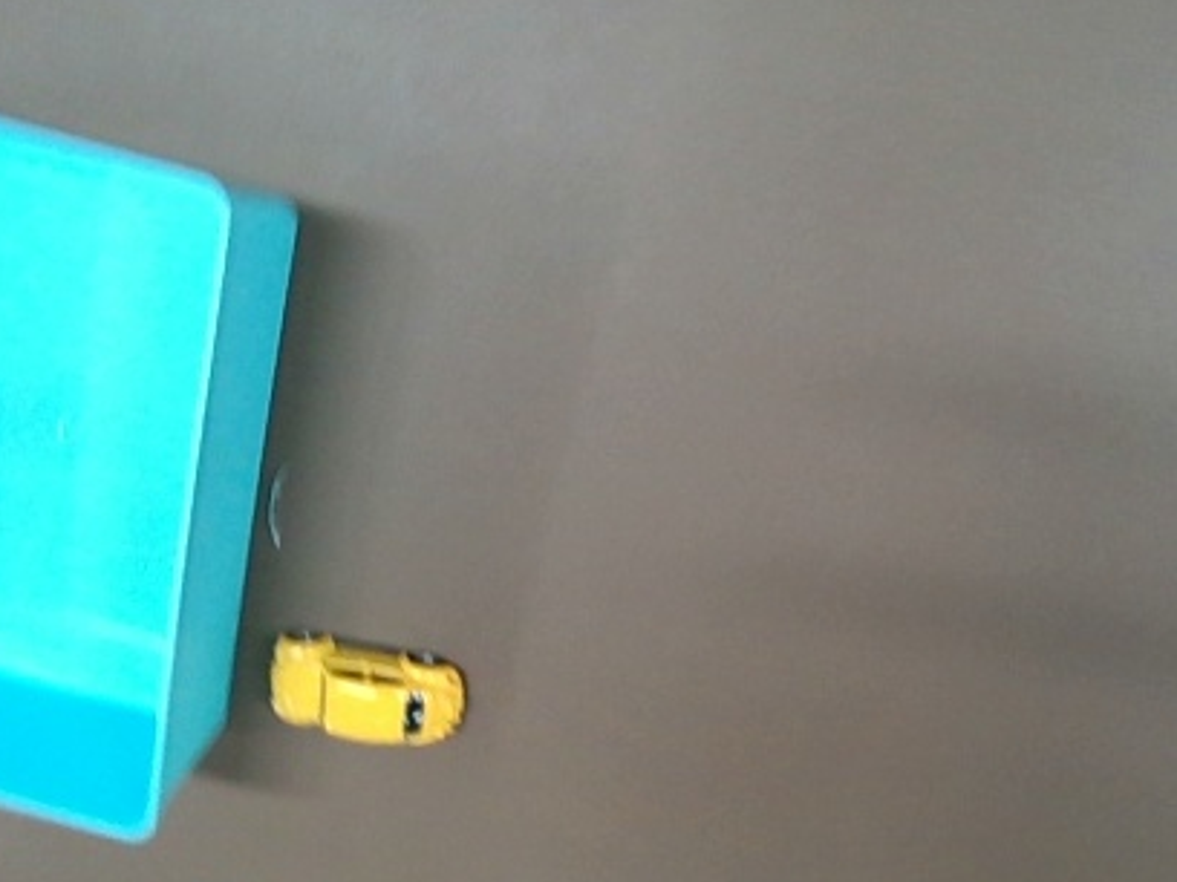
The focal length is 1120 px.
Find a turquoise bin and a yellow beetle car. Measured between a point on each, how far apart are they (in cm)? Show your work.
Turquoise bin: at (7, 330), depth: about 58.7 cm
Yellow beetle car: at (373, 696), depth: about 59.6 cm
Difference in the image plane: about 27.4 cm
Depth difference = 59.6 - 58.7 = 0.9 cm
Total distance = sqrt(difference in the image plane^2 + depth difference^2) = sqrt(27.4^2 + 0.9^2) = 27.4 cm
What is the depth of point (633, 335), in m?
0.562
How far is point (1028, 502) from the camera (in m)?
0.573
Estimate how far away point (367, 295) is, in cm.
56.5
